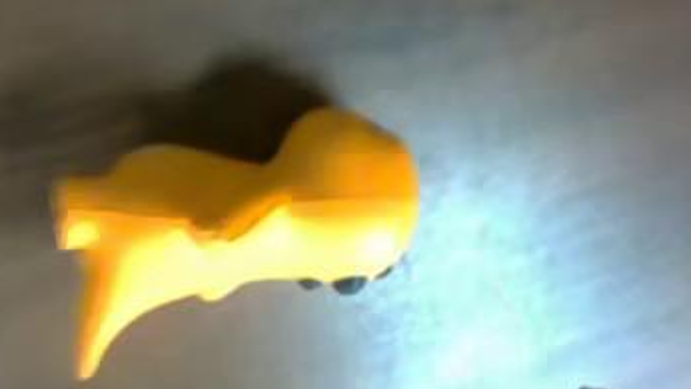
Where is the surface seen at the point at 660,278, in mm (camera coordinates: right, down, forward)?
(171, 47, 399)

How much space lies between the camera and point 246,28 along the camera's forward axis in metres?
0.271

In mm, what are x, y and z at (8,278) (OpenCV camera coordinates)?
(-149, 38, 267)

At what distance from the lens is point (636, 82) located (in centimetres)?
34.9

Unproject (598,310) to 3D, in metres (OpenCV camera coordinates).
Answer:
(0.137, 0.064, 0.392)

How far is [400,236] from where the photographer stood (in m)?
0.266

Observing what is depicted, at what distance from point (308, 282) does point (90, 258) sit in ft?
0.392

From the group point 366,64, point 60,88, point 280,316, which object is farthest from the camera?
point 280,316

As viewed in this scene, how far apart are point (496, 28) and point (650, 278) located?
0.585 feet

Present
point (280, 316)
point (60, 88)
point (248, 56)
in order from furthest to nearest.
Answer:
point (280, 316) > point (248, 56) > point (60, 88)

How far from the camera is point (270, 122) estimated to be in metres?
0.288

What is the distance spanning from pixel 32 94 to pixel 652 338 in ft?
1.202

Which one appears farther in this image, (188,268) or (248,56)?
(248,56)

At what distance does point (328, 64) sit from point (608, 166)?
162 millimetres

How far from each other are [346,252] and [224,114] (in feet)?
0.267

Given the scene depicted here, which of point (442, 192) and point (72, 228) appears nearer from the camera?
point (72, 228)

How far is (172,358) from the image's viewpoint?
30.8 centimetres

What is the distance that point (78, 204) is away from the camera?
0.219 m

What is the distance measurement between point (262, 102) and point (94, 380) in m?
0.156

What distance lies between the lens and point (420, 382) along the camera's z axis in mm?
366

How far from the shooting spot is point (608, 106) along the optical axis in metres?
0.349

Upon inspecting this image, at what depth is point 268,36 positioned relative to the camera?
0.276 metres

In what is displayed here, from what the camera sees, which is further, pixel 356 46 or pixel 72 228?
pixel 356 46
